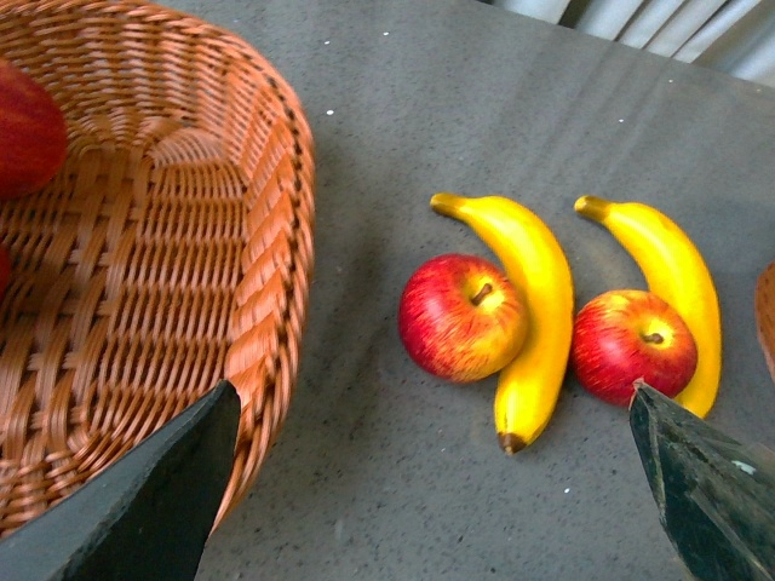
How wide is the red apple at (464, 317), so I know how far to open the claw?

about 0.070 m

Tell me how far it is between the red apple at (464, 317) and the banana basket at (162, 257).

about 0.175 m

